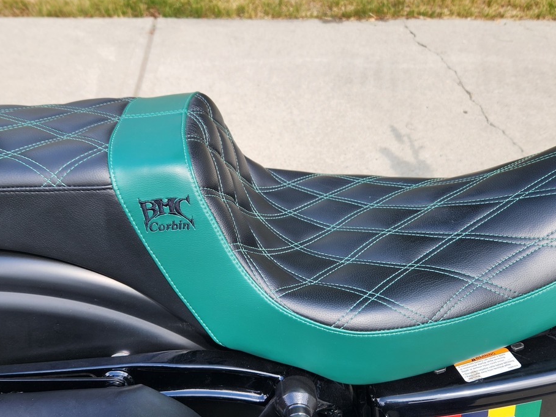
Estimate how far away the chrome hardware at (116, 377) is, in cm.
46.6
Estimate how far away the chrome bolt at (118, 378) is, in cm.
46.6
